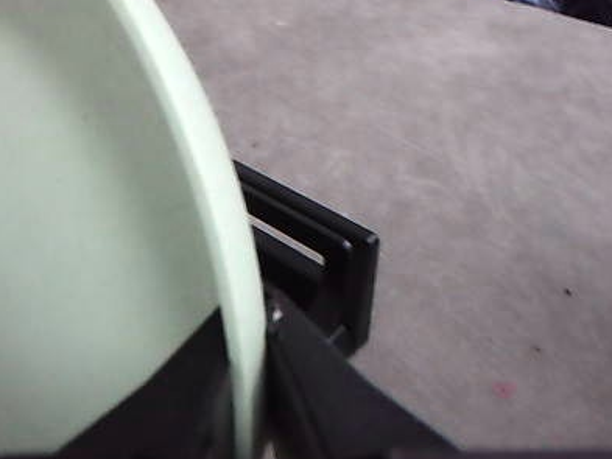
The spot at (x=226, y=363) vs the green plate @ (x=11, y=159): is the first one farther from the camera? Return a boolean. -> False
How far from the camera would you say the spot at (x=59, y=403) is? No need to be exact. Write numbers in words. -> Seven inches.
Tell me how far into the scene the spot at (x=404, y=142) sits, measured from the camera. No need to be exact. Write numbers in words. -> Twenty-two inches.
